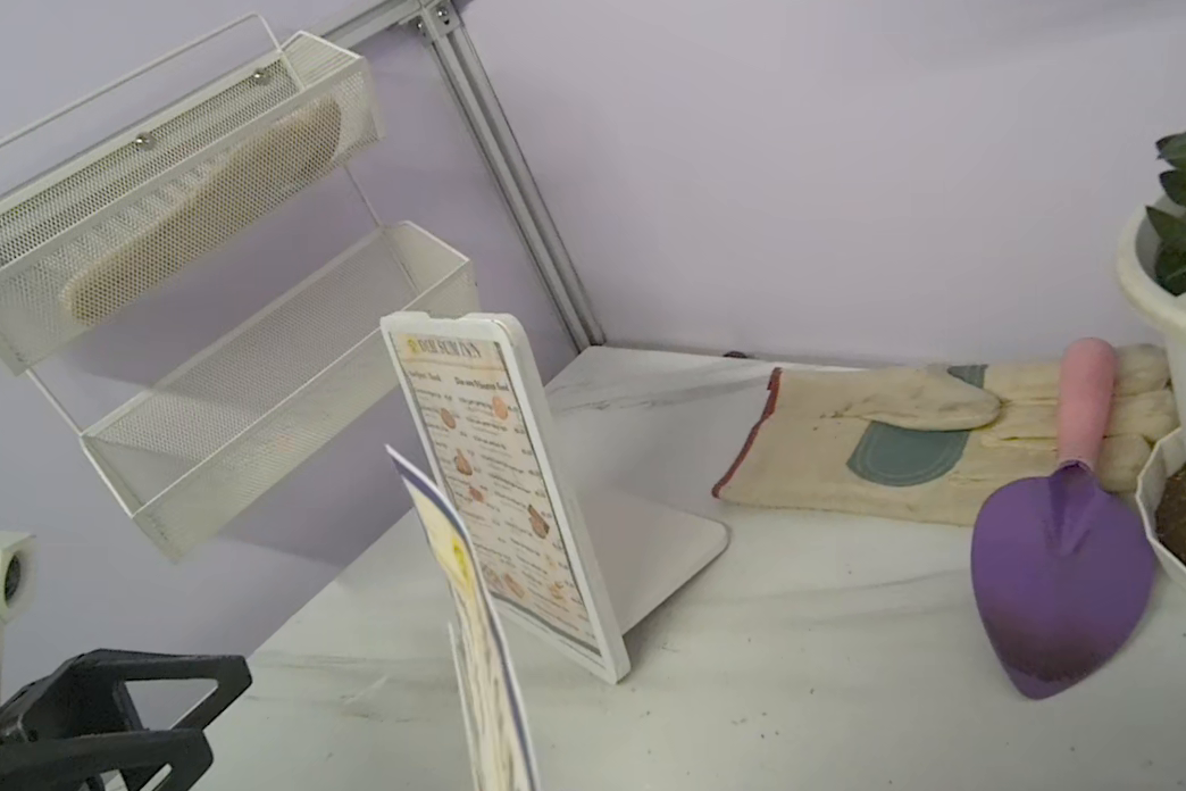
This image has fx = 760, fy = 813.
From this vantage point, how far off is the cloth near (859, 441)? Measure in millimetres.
about 512 mm
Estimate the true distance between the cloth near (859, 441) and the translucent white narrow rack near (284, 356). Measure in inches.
about 19.3 in
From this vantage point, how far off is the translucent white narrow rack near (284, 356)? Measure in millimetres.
about 704 mm
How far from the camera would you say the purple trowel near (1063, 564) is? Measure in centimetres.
about 35.2 cm
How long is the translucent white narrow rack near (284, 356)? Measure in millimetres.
about 346 mm
